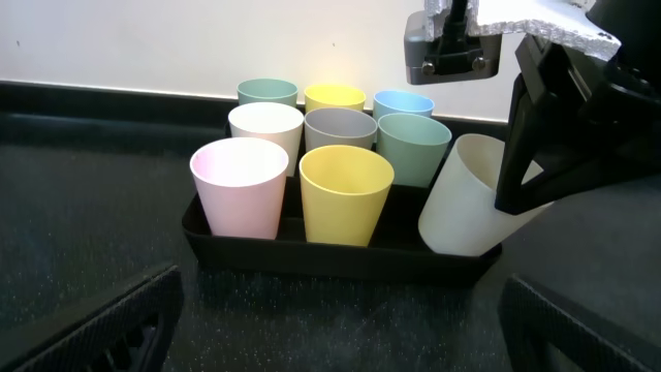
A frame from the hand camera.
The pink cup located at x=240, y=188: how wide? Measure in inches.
2.7 inches

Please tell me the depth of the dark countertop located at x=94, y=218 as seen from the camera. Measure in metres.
0.319 metres

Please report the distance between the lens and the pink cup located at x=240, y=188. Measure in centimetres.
23.9 centimetres

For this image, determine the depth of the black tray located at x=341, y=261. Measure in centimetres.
25.9 centimetres

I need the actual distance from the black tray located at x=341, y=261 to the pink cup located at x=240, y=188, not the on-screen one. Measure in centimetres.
9.5 centimetres

